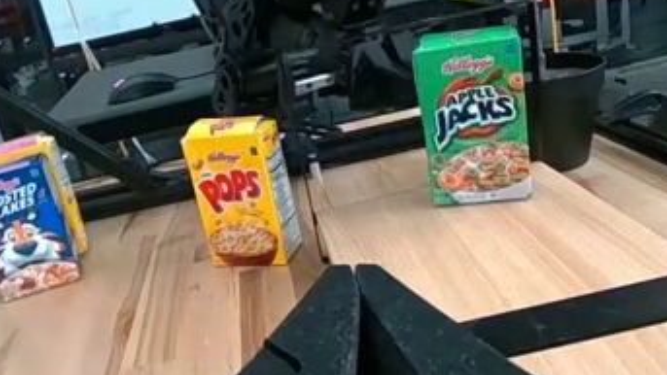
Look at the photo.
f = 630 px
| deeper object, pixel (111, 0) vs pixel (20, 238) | pixel (111, 0) |
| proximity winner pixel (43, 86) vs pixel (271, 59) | pixel (271, 59) |
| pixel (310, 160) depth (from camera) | 75.4 cm |
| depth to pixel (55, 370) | 46.0 cm |
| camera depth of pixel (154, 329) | 49.0 cm |
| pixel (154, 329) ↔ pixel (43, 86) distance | 366.7 cm |
